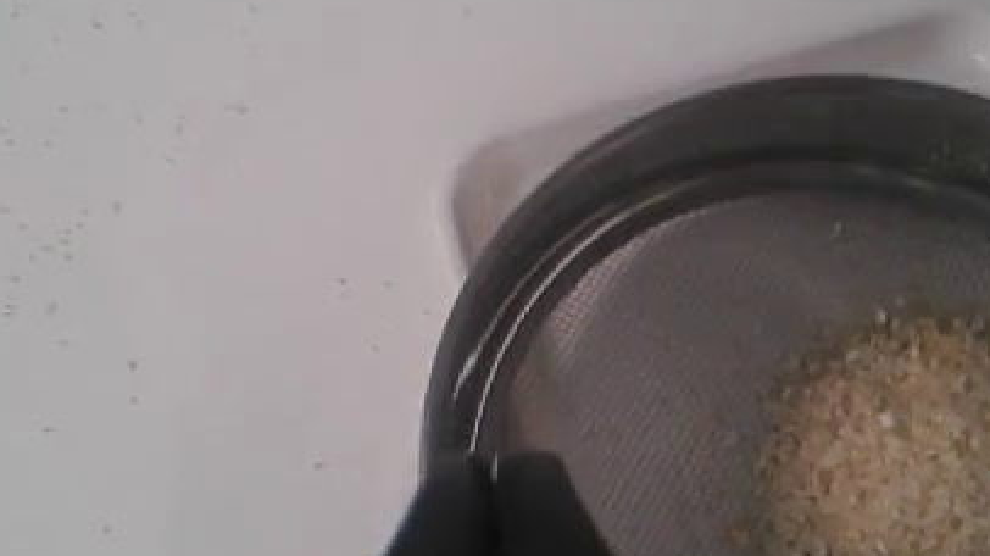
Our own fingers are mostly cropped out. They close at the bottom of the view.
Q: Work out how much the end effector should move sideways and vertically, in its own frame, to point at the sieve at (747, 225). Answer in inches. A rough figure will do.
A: right: 3 inches, down: 2 inches
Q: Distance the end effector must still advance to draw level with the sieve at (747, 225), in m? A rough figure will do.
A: about 0.23 meters
